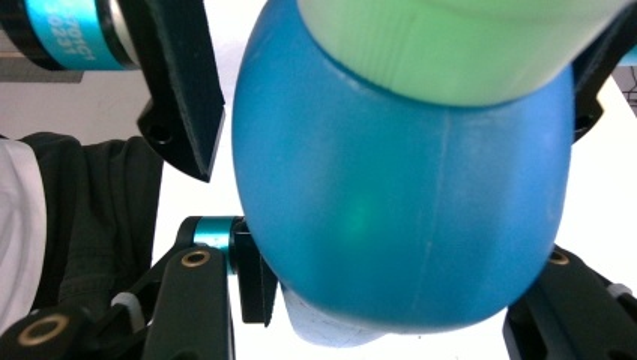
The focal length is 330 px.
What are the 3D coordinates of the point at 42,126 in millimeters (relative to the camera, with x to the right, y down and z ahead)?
(-971, -187, 1143)

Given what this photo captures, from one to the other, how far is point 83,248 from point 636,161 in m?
0.611

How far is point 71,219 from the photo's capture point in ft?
1.091

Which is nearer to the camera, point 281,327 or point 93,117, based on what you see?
point 281,327

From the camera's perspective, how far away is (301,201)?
0.139 ft

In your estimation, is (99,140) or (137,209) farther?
(99,140)

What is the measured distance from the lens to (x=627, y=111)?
412mm

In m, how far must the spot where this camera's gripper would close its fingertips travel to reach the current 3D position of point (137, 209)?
0.339

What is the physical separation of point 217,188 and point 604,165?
440mm

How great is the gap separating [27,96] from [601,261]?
65.55 inches

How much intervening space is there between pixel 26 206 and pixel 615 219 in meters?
0.597

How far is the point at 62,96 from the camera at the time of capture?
120.6cm

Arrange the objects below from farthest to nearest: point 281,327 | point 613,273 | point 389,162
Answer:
point 613,273 > point 281,327 > point 389,162

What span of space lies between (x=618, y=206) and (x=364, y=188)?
0.449 m

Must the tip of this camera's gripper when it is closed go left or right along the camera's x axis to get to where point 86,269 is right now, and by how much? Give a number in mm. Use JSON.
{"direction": "left", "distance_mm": 229}

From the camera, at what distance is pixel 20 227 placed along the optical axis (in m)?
0.295

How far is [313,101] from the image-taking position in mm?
40

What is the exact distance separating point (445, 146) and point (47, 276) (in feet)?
1.285

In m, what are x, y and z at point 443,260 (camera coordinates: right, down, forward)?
(0.016, 0.010, 0.040)

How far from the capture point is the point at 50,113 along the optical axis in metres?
1.170

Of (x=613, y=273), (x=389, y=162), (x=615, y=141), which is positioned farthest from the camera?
(x=615, y=141)

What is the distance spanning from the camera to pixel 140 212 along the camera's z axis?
372 millimetres

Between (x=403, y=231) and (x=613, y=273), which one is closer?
(x=403, y=231)

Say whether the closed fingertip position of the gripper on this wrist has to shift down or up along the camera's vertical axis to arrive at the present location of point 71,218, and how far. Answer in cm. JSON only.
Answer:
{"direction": "down", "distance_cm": 3.3}

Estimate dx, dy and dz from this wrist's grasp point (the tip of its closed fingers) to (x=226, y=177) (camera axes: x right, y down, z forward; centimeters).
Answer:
(-10.8, -0.9, 24.1)

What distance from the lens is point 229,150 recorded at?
36.7cm

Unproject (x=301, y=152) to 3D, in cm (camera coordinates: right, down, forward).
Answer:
(-0.2, -0.3, 4.1)
